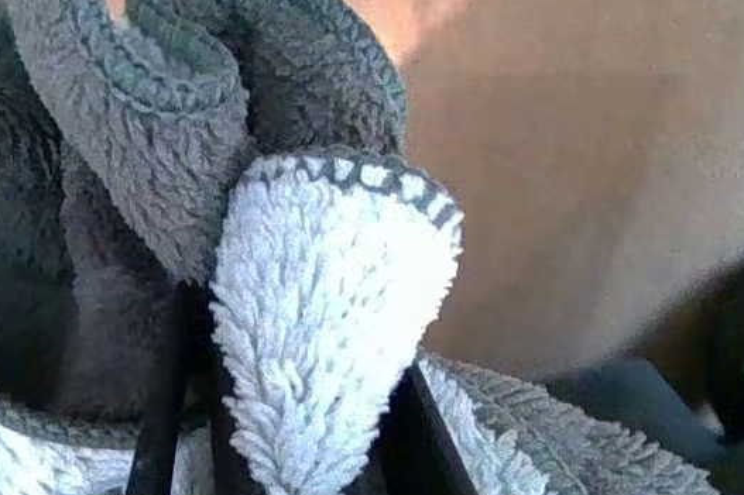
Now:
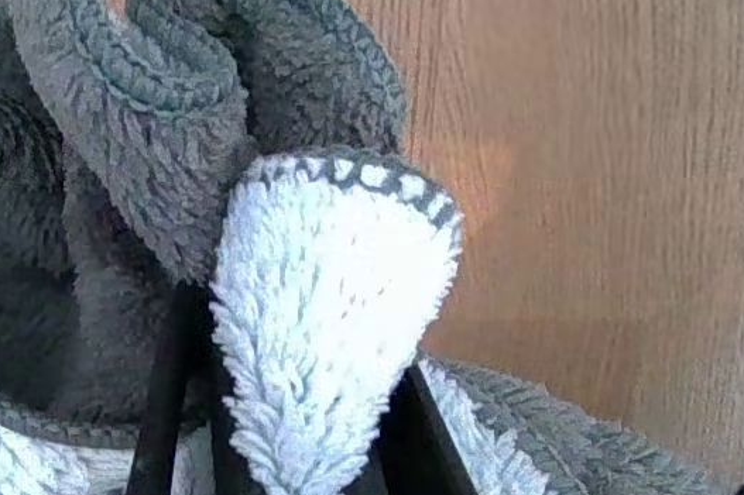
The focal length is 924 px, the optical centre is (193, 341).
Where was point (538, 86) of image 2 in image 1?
out of view
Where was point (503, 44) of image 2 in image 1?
out of view
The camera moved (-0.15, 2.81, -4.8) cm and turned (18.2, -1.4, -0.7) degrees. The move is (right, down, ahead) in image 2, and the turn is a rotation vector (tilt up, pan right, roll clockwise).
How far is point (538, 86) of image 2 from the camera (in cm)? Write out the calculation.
Same point in image 1: out of view, so can't triangulate
Depth by eye ≈ 45.3 cm
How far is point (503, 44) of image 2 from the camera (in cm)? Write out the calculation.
Same point in image 1: out of view, so can't triangulate
Depth by eye ≈ 44.5 cm
